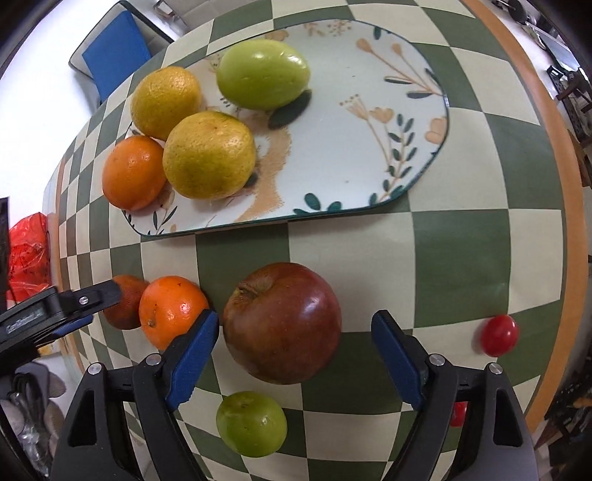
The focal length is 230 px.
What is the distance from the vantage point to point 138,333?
20.8cm

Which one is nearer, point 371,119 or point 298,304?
point 298,304

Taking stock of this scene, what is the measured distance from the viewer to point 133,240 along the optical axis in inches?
7.86

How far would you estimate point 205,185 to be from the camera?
11.4 cm

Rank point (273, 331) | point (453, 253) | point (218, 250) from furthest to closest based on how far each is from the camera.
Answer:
1. point (218, 250)
2. point (453, 253)
3. point (273, 331)

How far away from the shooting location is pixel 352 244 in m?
0.14

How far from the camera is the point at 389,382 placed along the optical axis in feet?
0.44

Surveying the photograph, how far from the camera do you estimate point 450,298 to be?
4.75 inches

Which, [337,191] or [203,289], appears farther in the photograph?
[203,289]

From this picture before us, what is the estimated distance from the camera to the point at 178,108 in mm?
123

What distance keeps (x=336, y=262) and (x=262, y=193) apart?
0.06 metres

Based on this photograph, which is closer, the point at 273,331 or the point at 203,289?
the point at 273,331

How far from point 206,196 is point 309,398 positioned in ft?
0.53

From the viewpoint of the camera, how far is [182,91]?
11.8cm

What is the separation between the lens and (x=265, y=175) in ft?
0.46

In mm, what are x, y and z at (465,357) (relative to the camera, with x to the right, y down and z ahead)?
(123, 77, 116)

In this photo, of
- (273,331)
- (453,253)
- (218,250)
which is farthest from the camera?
(218,250)

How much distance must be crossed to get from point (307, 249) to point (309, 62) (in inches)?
5.62

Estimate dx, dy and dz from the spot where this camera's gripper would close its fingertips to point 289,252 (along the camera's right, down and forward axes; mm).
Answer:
(-4, -35, 21)

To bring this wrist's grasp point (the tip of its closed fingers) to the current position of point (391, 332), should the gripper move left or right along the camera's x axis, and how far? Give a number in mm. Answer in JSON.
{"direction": "right", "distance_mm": 42}

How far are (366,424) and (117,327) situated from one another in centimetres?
23.3

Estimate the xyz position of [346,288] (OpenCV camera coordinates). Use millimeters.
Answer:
(33, 24, 141)

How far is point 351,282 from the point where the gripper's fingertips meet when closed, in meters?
0.04

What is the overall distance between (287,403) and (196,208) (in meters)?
0.17

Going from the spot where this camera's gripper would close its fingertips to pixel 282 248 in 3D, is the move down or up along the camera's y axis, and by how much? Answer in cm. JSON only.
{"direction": "up", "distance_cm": 3.8}

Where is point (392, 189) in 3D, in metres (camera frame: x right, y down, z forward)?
(0.050, -0.031, 0.105)

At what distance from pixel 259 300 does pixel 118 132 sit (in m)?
0.32
